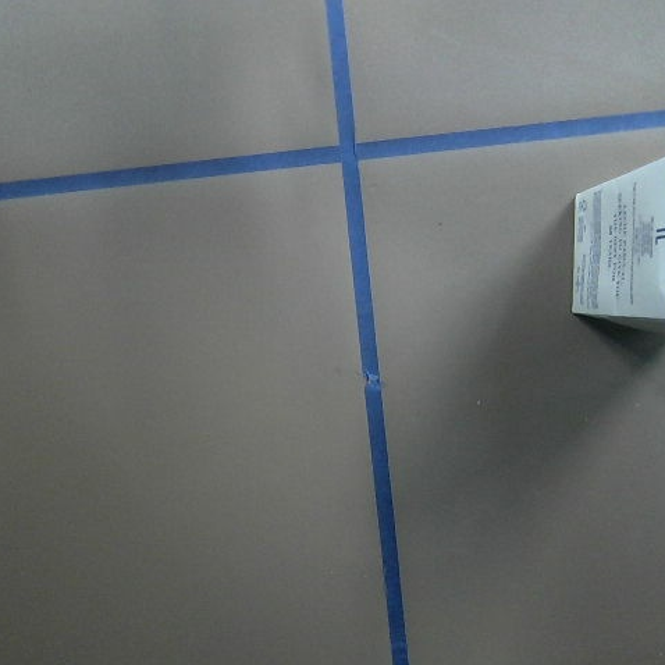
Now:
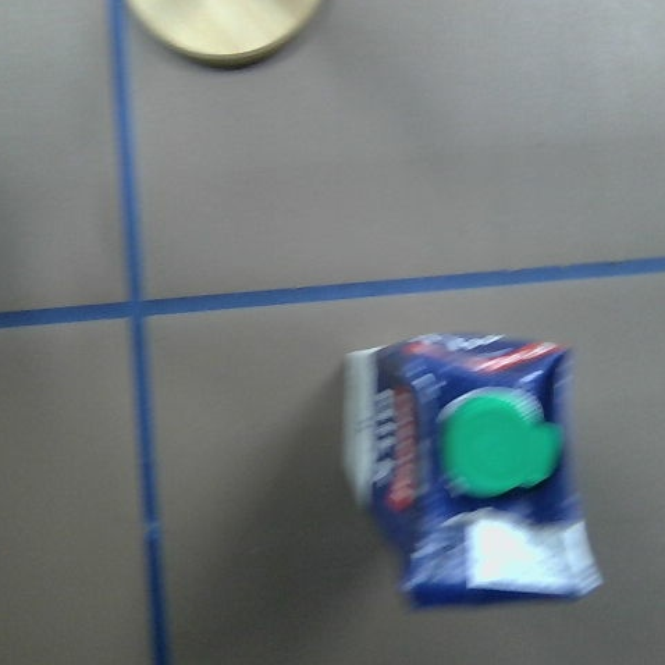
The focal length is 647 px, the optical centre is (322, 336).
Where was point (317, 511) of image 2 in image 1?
[540, 362]
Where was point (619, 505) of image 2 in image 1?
out of view
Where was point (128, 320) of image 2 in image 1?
[339, 165]
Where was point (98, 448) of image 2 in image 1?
[312, 300]
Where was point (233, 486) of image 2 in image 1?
[452, 337]
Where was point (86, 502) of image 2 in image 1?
[302, 357]
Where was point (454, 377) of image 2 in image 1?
out of view
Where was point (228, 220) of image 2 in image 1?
[445, 53]
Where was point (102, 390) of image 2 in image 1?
[315, 239]
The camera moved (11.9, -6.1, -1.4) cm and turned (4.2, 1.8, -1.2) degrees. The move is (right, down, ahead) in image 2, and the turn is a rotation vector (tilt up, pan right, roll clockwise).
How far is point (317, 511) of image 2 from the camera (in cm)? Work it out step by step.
Match in image 1: (540, 362)
Lens distortion: small
Corrected for the turn = (540, 362) rotated by (-4.2, -1.8, 1.2) degrees = (518, 414)
Parallax in x = 518 − 317 = 201 px
Pixels from centre = 518 − 322 = 196 px
Depth = (focal length × move right − pixels from centre × move ahead) ÷ parallax = (647 × 11.9 − 196 × (-1.4)) ÷ 201 = (7699.3 − (-274.4)) ÷ 201 = 7973.7 ÷ 201 = 39.7 cm
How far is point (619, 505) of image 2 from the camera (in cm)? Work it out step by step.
Match in image 1: out of view, so can't triangulate
Depth ≈ 40.5 cm
